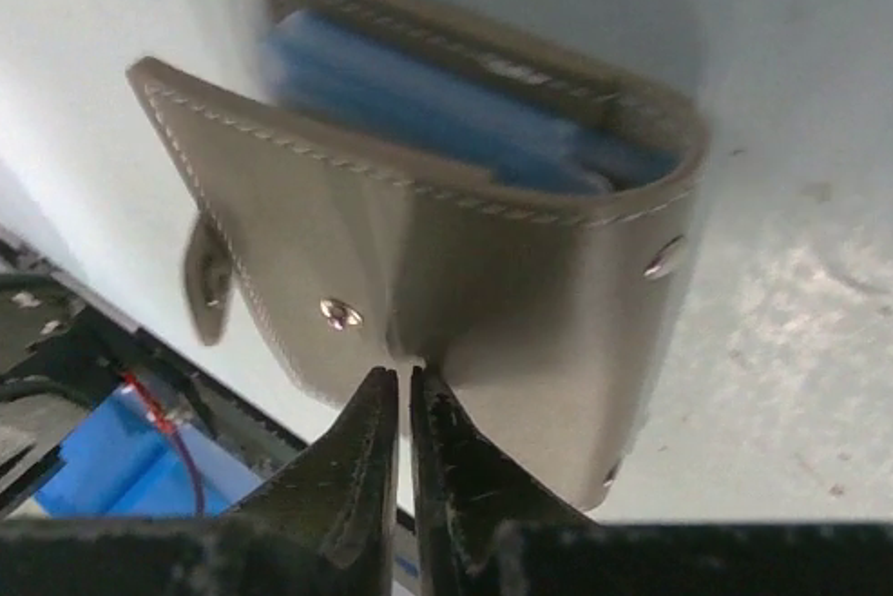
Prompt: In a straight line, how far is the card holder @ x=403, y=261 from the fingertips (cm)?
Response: 4.3cm.

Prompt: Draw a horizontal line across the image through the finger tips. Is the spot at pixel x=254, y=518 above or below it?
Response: Below.

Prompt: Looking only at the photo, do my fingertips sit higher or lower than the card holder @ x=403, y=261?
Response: Lower.

